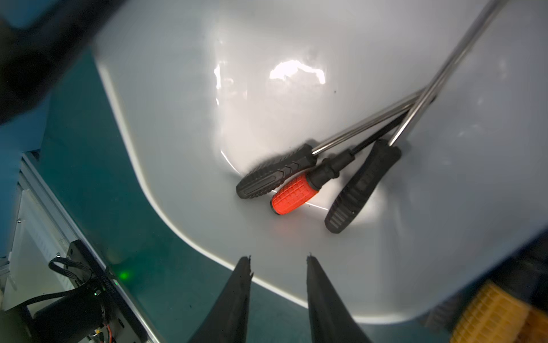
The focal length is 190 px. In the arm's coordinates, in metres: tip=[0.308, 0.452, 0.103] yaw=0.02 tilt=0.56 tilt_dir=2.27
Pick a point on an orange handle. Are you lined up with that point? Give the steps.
Orange handle: pixel (293, 194)
Where the gripper would land: (304, 239)
Offset right in the image ~ -0.008 m
Offset up in the image ~ 0.031 m
Image right, in the arm's axes = (cos(yaw), sin(yaw)) = (cos(0.02), sin(0.02)) = (1.000, 0.020)
Image up, in the arm's axes = (-sin(yaw), cos(yaw)) = (-0.020, 1.000)
Move = offset right * image right + offset up * image up = -0.008 * (1.000, 0.020) + 0.031 * (-0.020, 1.000) = (-0.009, 0.031) m
Goal = tip + move = (0.308, 0.452) + (-0.009, 0.031) = (0.299, 0.483) m
Distance to move = sqrt((-0.009)**2 + 0.031**2) = 0.032 m
Lined up (within 0.02 m)? 0.032 >= 0.02, so no
